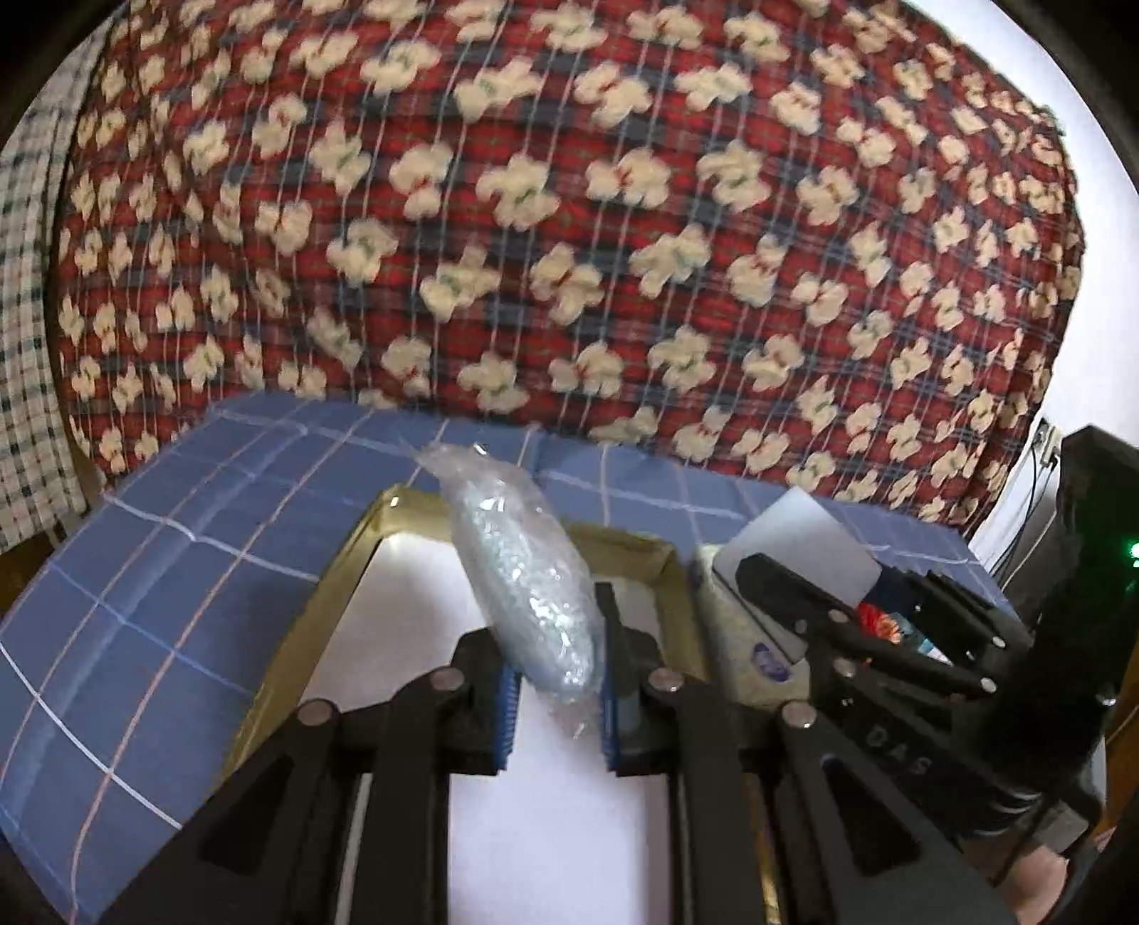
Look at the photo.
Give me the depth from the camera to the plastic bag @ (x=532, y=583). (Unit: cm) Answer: Roughly 8.4 cm from the viewpoint.
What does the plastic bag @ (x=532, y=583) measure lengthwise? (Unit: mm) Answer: That's around 60 mm.
